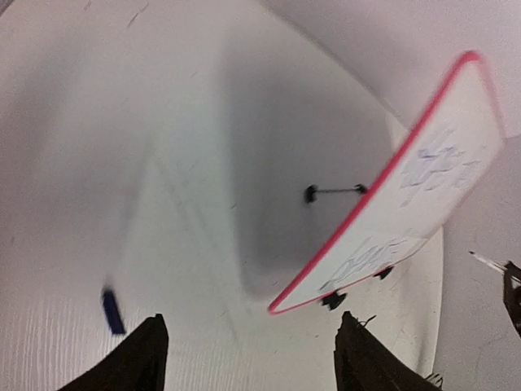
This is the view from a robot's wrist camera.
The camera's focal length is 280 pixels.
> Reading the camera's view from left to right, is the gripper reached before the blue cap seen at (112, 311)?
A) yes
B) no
B) no
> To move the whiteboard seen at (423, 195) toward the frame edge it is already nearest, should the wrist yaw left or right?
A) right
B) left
B) left
